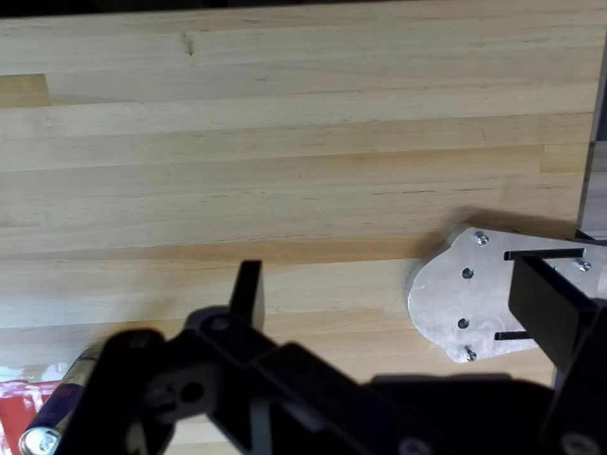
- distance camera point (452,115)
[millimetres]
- about 517 millimetres
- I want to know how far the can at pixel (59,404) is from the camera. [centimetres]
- about 51.3 centimetres
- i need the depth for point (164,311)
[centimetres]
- about 58.9 centimetres
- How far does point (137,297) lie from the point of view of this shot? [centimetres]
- about 58.1 centimetres
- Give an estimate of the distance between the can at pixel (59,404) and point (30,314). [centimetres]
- about 13.5 centimetres
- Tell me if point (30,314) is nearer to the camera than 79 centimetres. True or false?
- true
